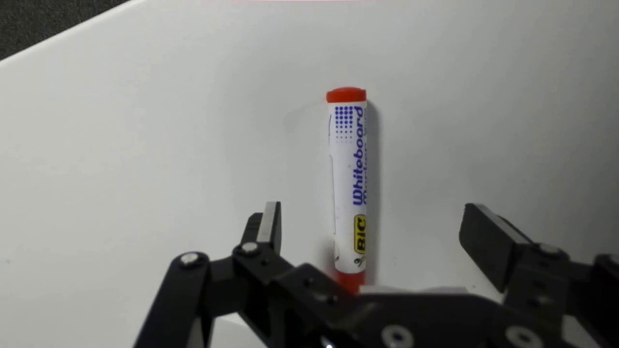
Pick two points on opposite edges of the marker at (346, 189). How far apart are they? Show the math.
True span ≈ 1.7 cm
Edge pixels: (332, 190), (366, 189)
Span in the image = √((366 - 332)² + (190 - 189)²) = 34 px
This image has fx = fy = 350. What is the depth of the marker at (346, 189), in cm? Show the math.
Distance from the camera = focal length · true span / span in the image = 350 · 1.7 / 34 = 17.5 cm
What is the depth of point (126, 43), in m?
0.190
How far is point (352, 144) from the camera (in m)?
0.174
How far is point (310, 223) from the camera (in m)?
0.207
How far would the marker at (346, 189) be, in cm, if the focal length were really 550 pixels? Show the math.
Distance from the camera = focal length · true span / span in the image = 550 · 1.7 / 34 = 27.5 cm
